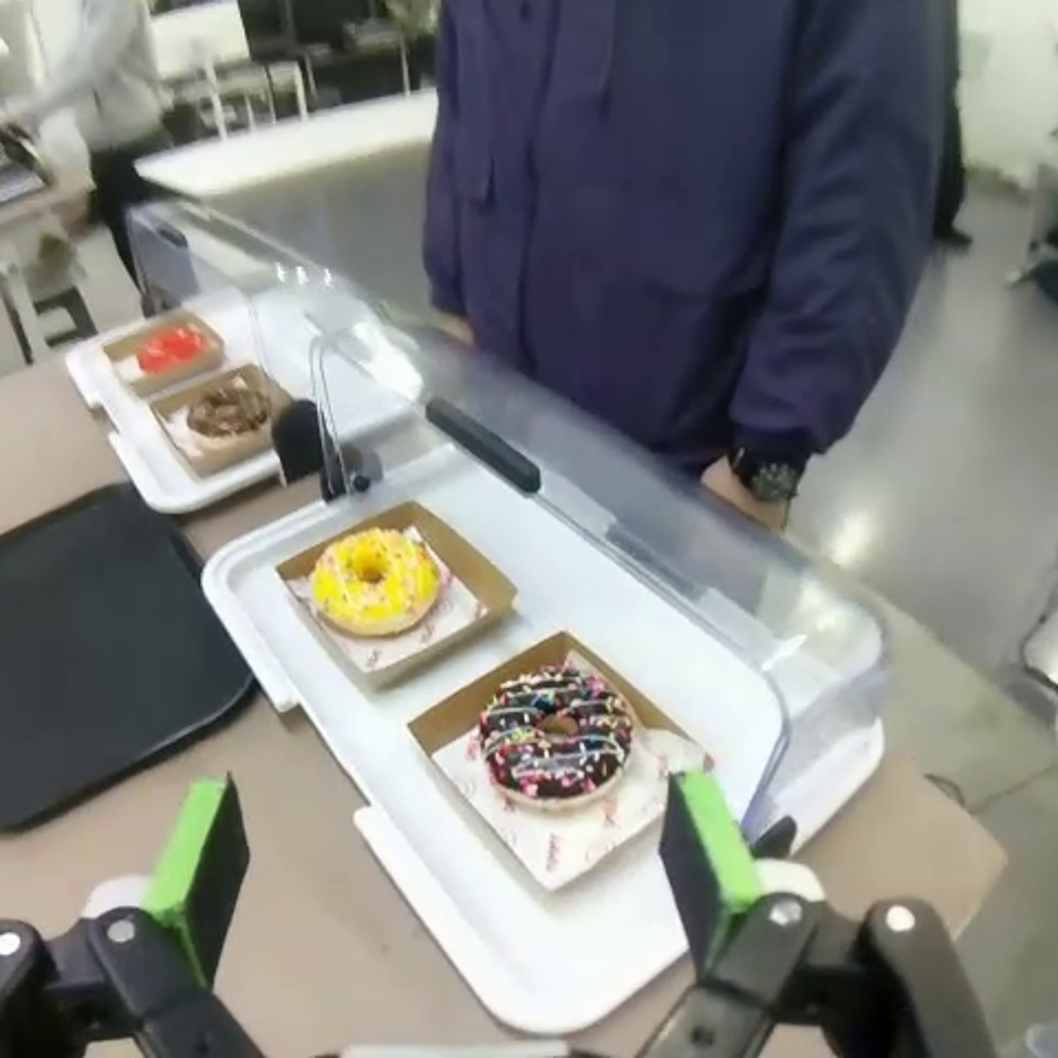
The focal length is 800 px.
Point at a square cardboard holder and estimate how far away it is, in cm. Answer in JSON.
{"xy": [560, 847], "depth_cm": 43.3}
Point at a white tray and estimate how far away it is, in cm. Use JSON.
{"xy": [613, 926], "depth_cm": 39.3}
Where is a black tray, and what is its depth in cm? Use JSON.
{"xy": [80, 660], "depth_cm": 58.9}
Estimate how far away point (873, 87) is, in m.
0.388
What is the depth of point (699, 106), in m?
0.458
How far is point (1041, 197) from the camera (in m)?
2.448
